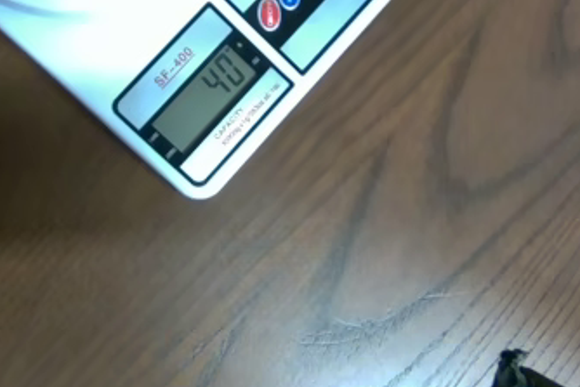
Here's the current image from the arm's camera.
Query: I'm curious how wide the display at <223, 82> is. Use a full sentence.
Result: Side to side, the width of the display at <223, 82> is about 2.1 centimeters.
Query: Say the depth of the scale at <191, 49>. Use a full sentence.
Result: The scale at <191, 49> is at a depth of 26.0 centimeters.
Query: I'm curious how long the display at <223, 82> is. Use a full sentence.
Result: Taking its longest dimension, the display at <223, 82> measures about 5.1 centimeters.
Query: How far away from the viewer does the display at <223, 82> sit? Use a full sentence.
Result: From where the picture was taken, the display at <223, 82> is about 26.2 centimeters away.
